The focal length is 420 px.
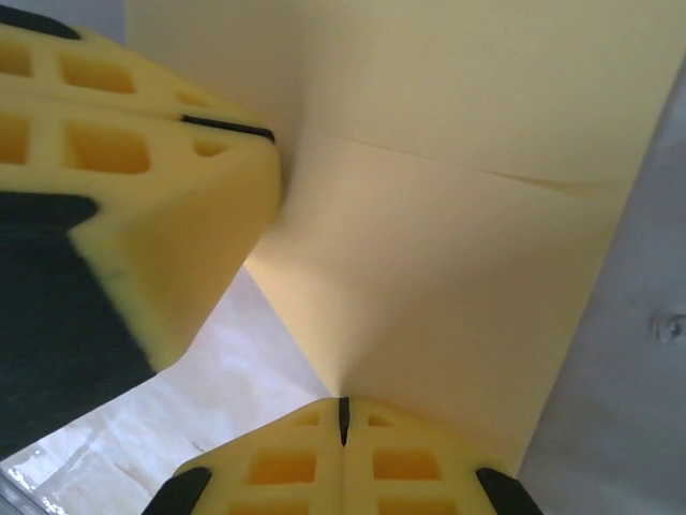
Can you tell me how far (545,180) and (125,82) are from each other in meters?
0.070

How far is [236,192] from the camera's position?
0.065 meters

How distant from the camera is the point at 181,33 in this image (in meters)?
0.083

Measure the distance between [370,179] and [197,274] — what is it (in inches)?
1.32

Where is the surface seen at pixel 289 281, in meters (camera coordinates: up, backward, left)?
(-0.004, -0.092, 0.012)

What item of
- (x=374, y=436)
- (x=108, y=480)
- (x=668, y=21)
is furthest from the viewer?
(x=108, y=480)

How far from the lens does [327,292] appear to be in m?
0.088

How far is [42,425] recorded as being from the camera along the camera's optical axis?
63 millimetres

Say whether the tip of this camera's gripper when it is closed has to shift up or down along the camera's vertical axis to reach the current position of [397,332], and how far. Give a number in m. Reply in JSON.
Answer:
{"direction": "up", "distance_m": 0.021}

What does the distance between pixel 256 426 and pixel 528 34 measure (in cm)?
10.9

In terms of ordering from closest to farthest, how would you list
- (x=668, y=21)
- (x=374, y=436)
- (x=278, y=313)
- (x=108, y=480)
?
(x=668, y=21) → (x=374, y=436) → (x=278, y=313) → (x=108, y=480)

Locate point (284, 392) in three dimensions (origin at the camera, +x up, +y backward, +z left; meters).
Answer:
(-0.033, -0.106, 0.015)

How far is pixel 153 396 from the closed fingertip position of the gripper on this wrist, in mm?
78

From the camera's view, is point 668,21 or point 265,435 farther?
point 265,435

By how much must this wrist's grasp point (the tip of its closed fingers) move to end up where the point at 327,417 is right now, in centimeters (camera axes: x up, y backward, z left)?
(0.6, 1.3, 0.4)

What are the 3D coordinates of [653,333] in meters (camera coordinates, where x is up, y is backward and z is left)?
(-0.011, -0.063, -0.047)

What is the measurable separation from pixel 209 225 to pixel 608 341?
0.064 m

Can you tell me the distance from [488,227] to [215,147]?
45 mm

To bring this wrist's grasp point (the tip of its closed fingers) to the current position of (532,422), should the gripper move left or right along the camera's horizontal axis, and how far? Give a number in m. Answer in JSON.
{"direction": "right", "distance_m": 0.034}

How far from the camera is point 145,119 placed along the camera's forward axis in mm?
62

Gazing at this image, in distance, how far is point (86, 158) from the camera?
5.8 centimetres

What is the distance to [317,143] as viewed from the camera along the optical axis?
0.077 metres

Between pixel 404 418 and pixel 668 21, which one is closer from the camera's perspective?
pixel 668 21

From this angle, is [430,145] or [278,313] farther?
[278,313]

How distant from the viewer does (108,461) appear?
0.571 feet

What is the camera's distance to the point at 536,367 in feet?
0.240

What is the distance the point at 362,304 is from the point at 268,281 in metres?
0.024
